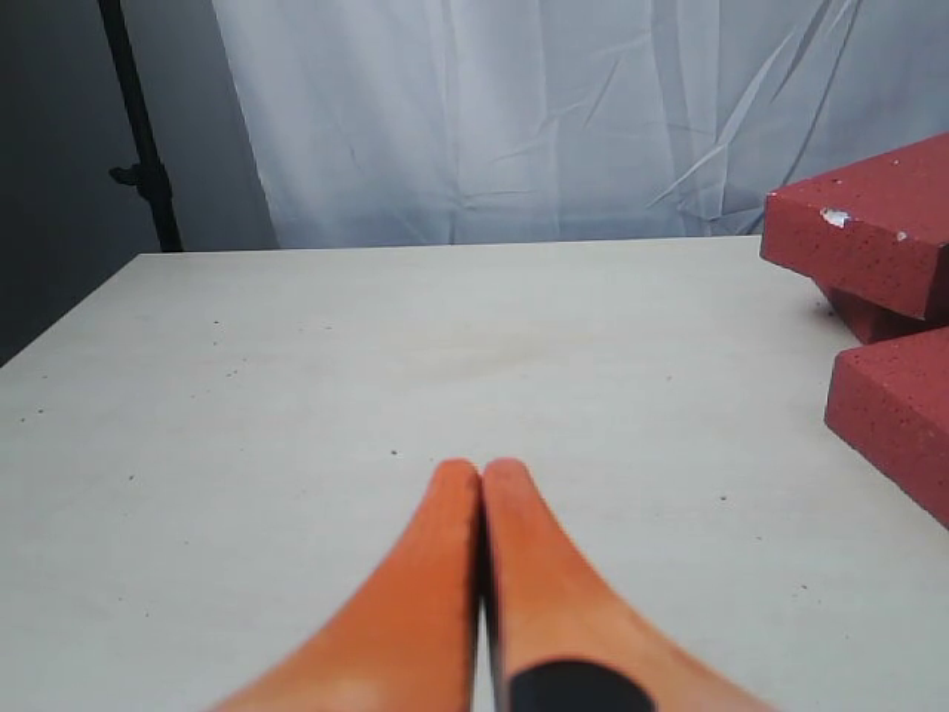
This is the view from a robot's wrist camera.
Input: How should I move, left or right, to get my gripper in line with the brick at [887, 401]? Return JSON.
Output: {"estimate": "right"}
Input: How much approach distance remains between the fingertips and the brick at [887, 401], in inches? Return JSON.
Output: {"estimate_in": 9.2}
